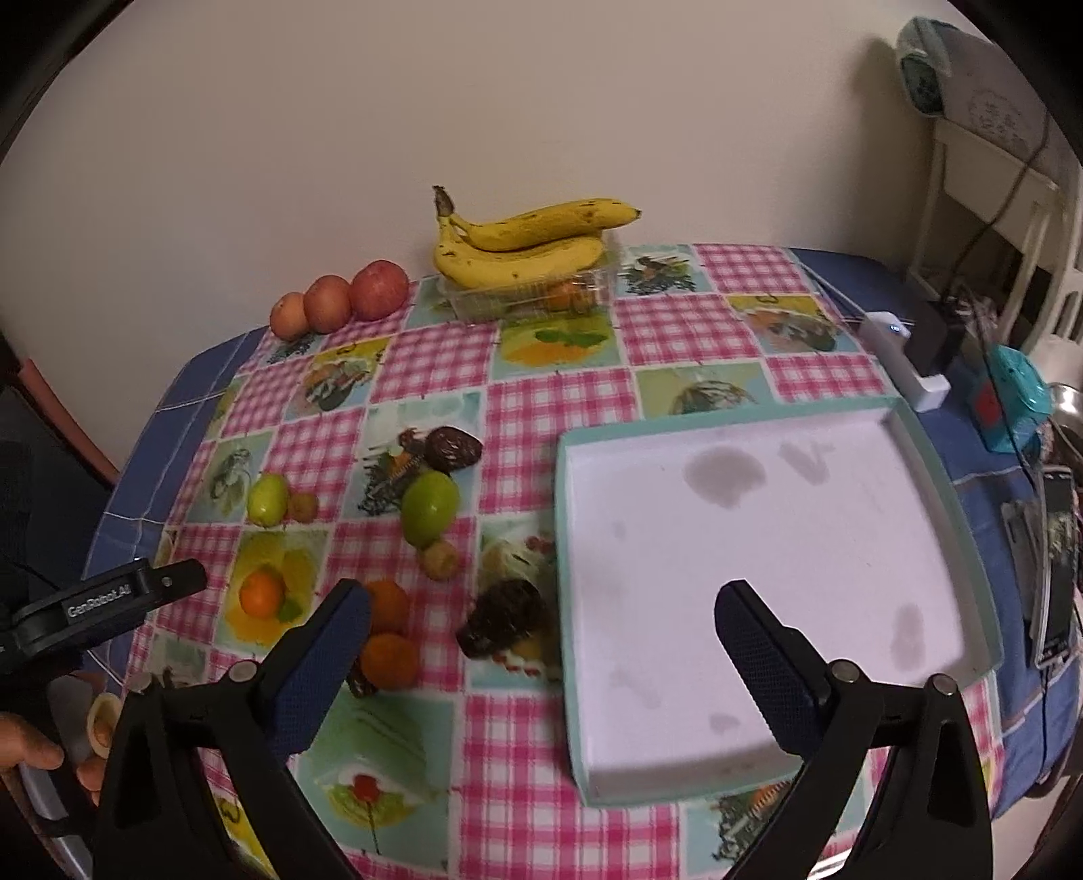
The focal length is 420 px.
How wide does the green fruit at x=430, y=502 measure? ~5.0 cm
In the actual world, the green fruit at x=430, y=502 is how far from the white tray at x=832, y=506? ~27.4 cm
Work out how far the white tray is from the camera's viewpoint. ~23.3 cm
The green fruit at x=430, y=502 — depth? ~26.1 cm
